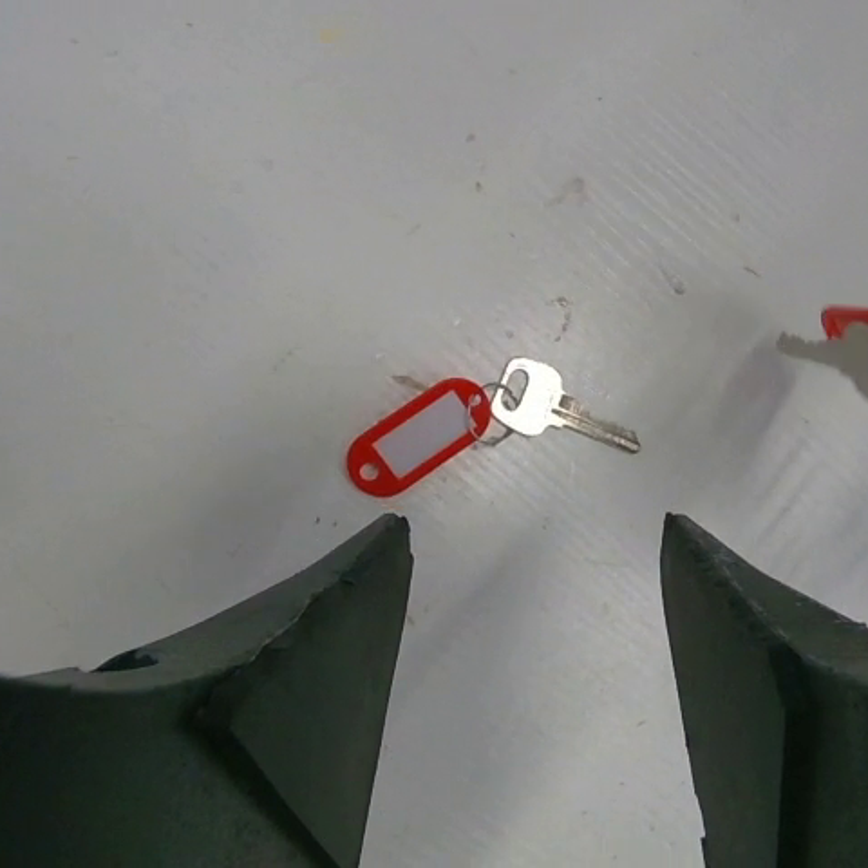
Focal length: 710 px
**With pixel columns counted from the left edge, is the red tag at (836, 317)'s column minus the centre column positive or negative?**
positive

**Would pushing the red tag at (836, 317) toward the red-tagged key at (447, 416) send it rightward in this image?**
no

